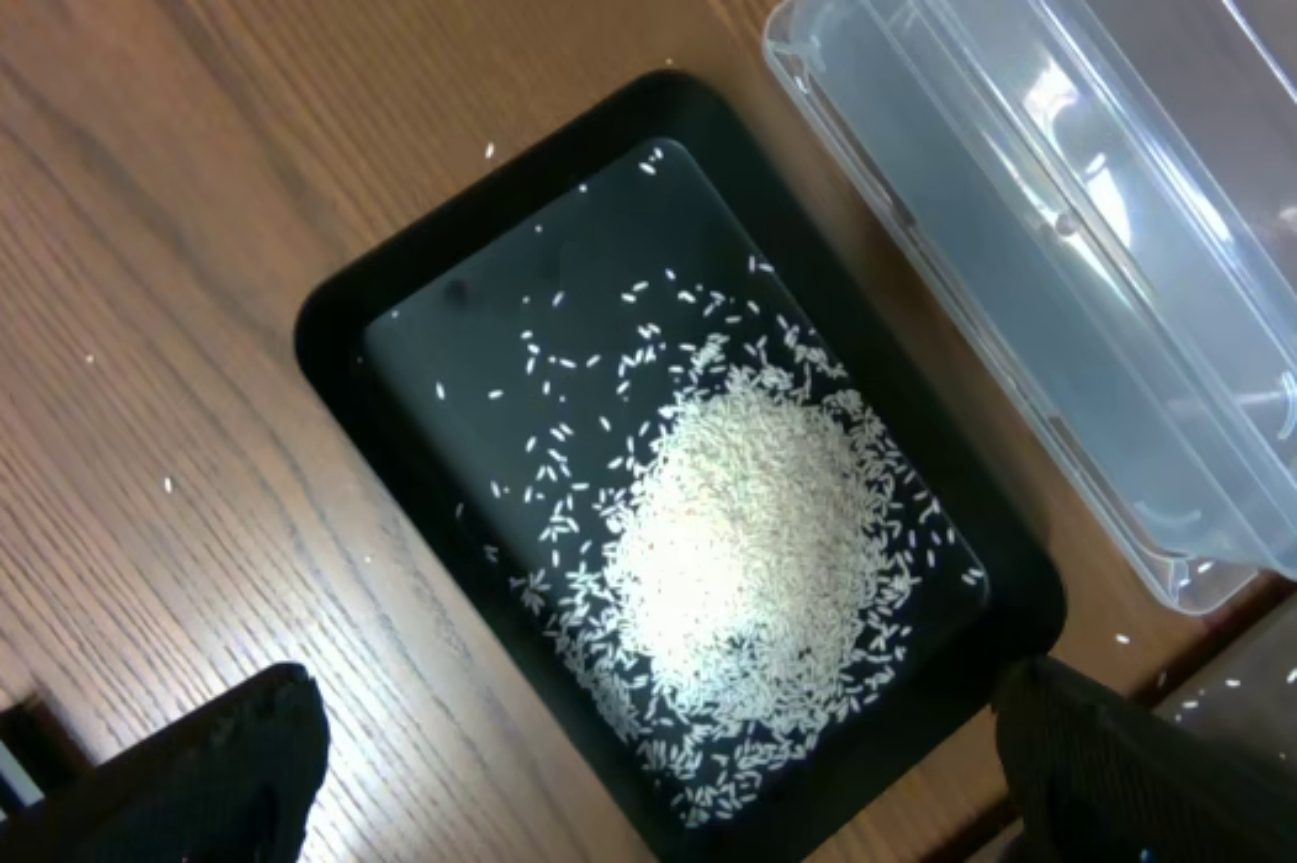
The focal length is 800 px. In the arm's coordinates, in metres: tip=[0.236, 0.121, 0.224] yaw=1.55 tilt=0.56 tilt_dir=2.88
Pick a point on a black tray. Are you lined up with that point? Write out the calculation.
Black tray: pixel (509, 245)
Spot straight below the gripper: (567, 551)
Error right in the image: about -0.027 m
Error up in the image: about 0.123 m
Image right, in the arm's axes = (cos(yaw), sin(yaw)) = (cos(1.55), sin(1.55)) = (0.021, 1.000)
Image up, in the arm's axes = (-sin(yaw), cos(yaw)) = (-1.000, 0.021)
Move = error right * image right + error up * image up = -0.027 * (0.021, 1.000) + 0.123 * (-1.000, 0.021) = (-0.124, -0.024) m
Goal = tip + move = (0.236, 0.121) + (-0.124, -0.024) = (0.112, 0.097) m
Length of the move = sqrt((-0.124)^2 + (-0.024)^2) = 0.126 m
Lined up (within 0.02 m)? 0.126 >= 0.02, so no
